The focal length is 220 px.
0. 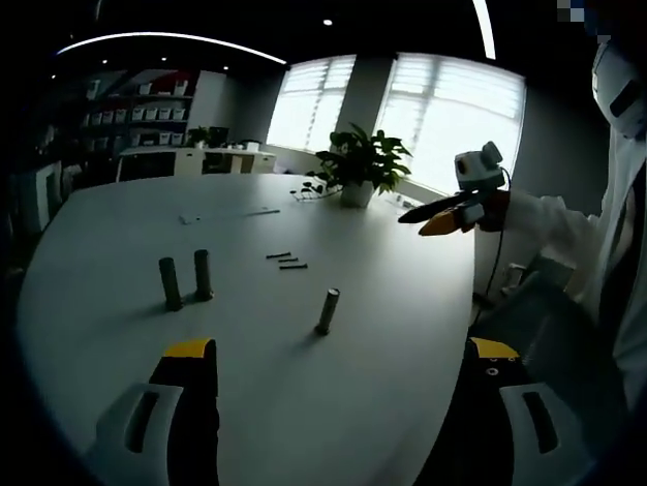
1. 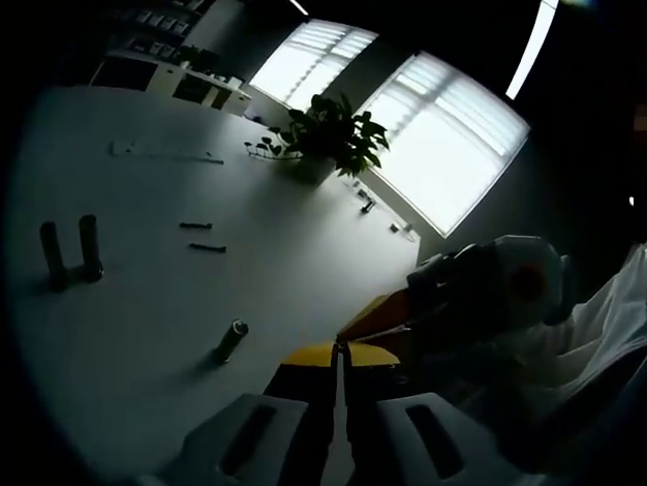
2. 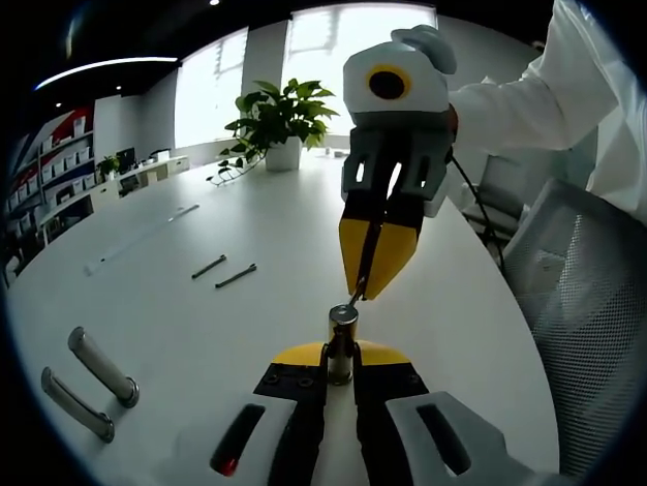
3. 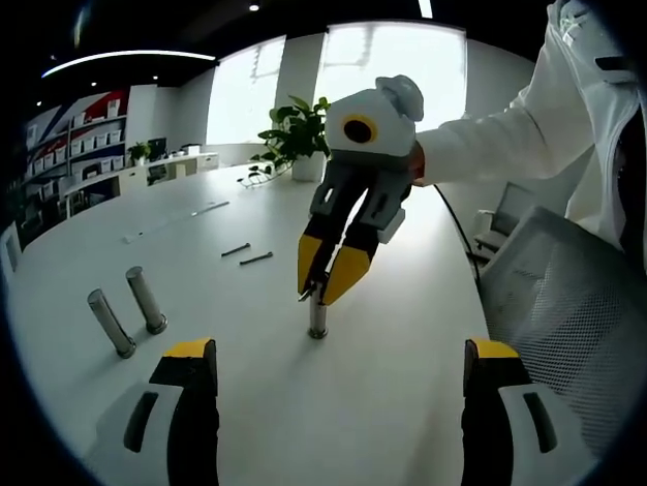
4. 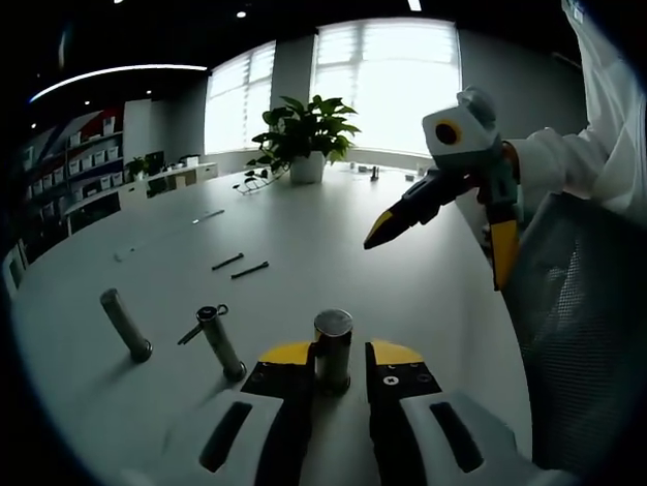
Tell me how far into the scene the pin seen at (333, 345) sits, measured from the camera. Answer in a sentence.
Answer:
I'd say 0.101 m.
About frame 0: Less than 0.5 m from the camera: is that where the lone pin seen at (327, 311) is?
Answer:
Yes.
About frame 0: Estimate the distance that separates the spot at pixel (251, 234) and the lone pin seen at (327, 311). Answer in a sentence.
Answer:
My estimate is 0.294 m.
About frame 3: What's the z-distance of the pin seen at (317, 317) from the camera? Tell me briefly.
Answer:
Maybe 0.177 m.
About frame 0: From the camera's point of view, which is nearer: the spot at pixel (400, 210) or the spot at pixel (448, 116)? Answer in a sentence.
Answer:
The spot at pixel (400, 210) is closer to the camera.
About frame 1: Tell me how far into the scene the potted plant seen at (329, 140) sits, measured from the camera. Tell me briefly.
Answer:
Around 0.726 m.
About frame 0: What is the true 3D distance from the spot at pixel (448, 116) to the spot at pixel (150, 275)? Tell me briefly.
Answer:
Approximately 2.781 m.
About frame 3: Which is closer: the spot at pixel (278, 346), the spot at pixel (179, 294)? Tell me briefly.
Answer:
the spot at pixel (278, 346)
